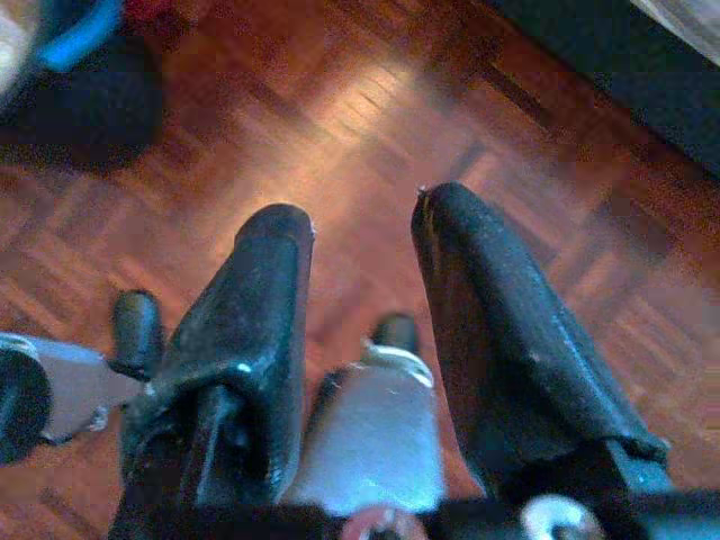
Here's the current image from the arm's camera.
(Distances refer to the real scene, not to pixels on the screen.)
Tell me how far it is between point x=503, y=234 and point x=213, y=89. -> My estimate is 69.9 cm.
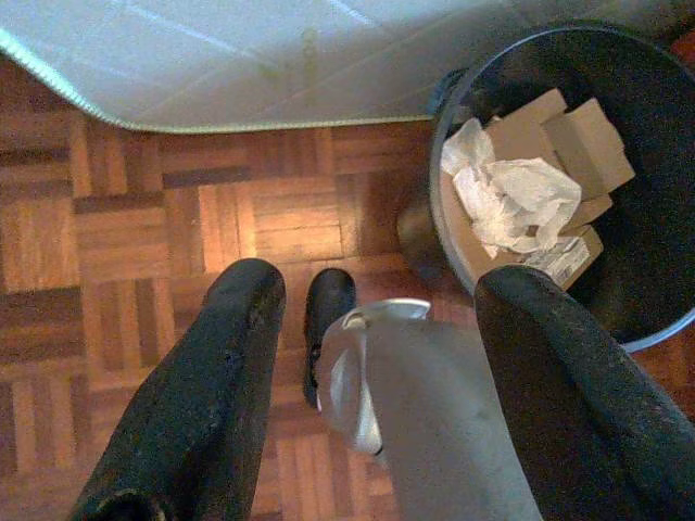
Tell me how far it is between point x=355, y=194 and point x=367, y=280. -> My estimate is 12.6 cm.
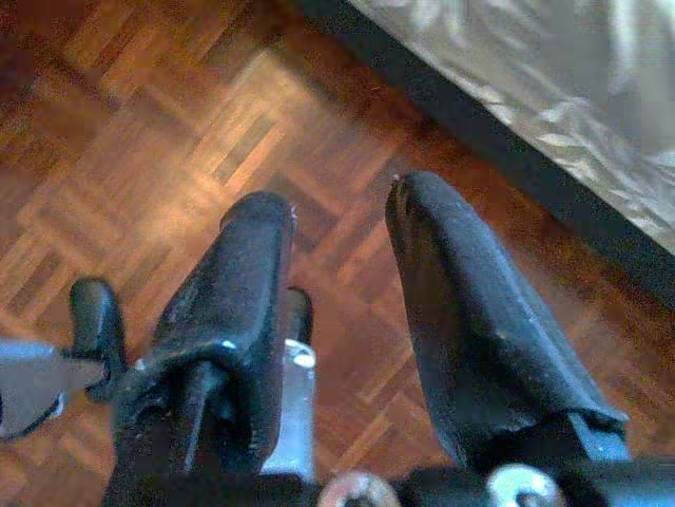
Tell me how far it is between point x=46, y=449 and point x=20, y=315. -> My estimate is 21.6 cm.
